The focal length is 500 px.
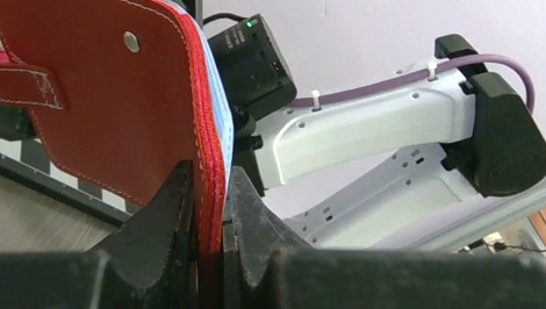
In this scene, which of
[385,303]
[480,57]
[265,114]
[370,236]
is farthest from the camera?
[370,236]

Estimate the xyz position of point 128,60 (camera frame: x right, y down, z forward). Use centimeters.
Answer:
(-4.5, -2.9, 14.9)

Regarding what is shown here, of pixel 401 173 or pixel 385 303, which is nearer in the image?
pixel 385 303

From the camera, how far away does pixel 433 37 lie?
2.498ft

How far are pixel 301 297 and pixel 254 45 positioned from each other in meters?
0.33

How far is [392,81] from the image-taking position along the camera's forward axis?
42.7 cm

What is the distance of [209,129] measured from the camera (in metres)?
0.11

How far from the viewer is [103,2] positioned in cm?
13.9

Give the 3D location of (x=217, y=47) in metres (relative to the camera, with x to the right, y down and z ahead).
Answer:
(-0.040, -0.077, 0.353)

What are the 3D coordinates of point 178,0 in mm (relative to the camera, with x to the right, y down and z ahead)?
(-52, -84, 264)

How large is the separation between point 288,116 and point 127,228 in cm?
32.2

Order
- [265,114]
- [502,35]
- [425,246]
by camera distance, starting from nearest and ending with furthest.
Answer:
[265,114] → [502,35] → [425,246]

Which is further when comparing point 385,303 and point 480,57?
point 480,57

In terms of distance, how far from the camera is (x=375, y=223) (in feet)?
1.65

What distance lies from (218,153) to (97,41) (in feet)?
0.23

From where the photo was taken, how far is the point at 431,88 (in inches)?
16.41

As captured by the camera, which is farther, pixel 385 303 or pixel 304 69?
pixel 304 69

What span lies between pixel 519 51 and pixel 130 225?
0.80 metres

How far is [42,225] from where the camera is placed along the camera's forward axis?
0.45 meters

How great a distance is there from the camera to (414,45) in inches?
30.19

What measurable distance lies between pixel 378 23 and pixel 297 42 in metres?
0.12

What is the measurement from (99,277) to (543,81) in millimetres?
862

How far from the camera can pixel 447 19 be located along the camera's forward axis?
752 mm
